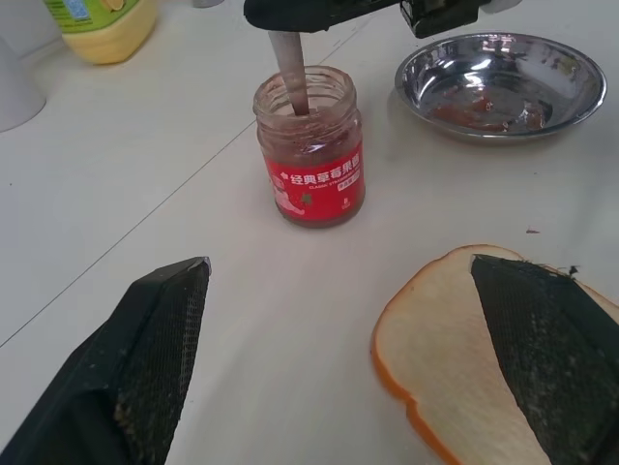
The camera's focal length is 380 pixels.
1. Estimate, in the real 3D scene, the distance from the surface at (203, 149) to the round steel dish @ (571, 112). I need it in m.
0.28 meters.
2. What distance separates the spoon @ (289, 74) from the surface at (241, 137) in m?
0.14 meters.
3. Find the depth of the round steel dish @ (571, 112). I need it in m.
0.27 meters.
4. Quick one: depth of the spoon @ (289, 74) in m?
0.20 meters.
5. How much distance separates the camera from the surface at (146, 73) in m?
0.42 meters.
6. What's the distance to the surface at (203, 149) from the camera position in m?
0.32 meters.
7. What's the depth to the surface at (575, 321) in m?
0.06 meters.
